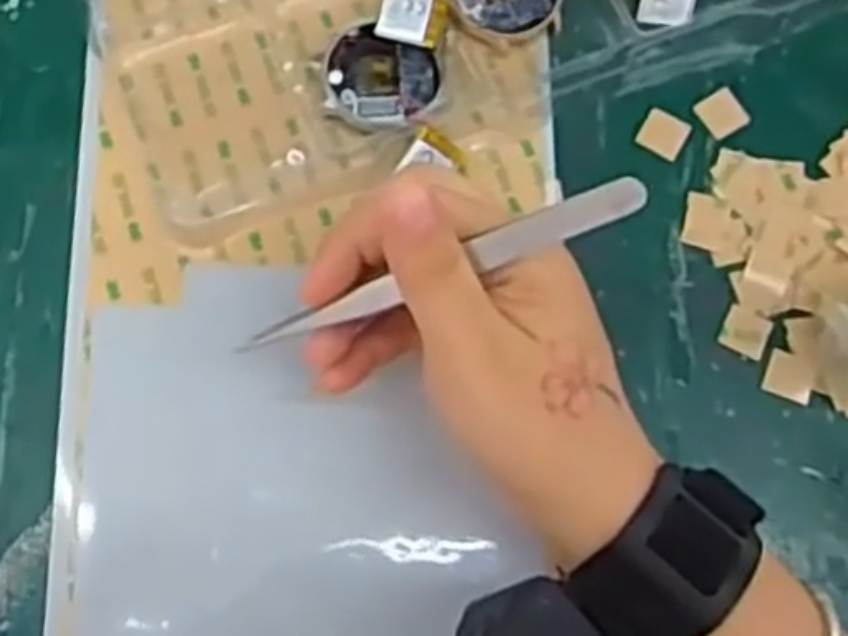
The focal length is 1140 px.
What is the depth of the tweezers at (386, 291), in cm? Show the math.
Edges: (239, 351), (645, 189)
Real size across the view ~ 12.7 cm
Size in pixels = sqrt((645 - 239)**2 + (351 - 189)**2) = 437 px
Depth = focal length * real size / size in pixels = 1140 * 12.7 / 437 = 33.1 cm
